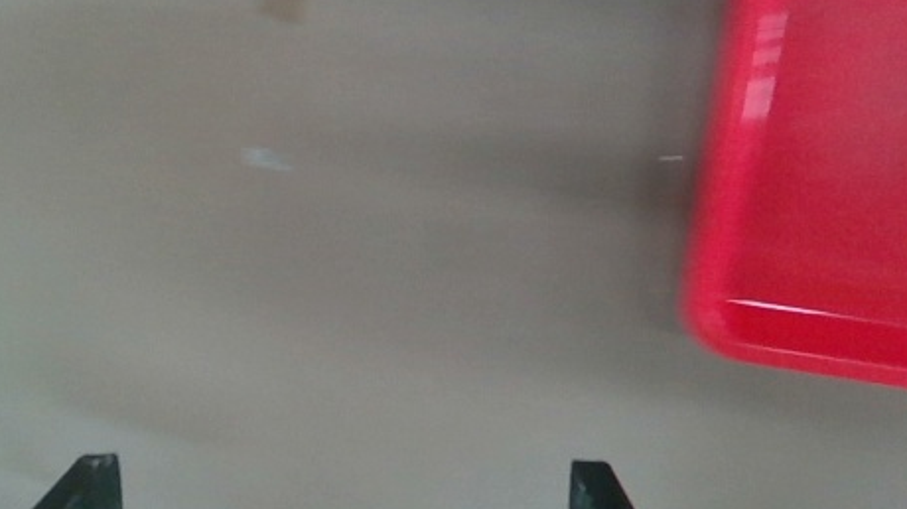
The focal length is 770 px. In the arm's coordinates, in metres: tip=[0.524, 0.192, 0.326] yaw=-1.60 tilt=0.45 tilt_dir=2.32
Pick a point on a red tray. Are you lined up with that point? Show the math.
Red tray: at (860, 243)
Spot straight below the gripper: (559, 77)
Gap right in the image ≈ 0.177 m
Gap up in the image ≈ -0.083 m
Image right, in the arm's axes = (cos(yaw), sin(yaw)) = (cos(-1.60), sin(-1.60)) = (-0.029, -1.000)
Image up, in the arm's axes = (-sin(yaw), cos(yaw)) = (1.000, -0.029)
Move = gap right × image right + gap up × image up = 0.177 × (-0.029, -1.000) + (-0.083) × (1.000, -0.029) = (-0.088, -0.175) m
New position = tip + move = (0.524, 0.192) + (-0.088, -0.175) = (0.436, 0.017) m
Distance to move = √((-0.088)² + (-0.175)²) = 0.196 m
Lined up (within 0.02 m)? 0.196 ≥ 0.02, so no
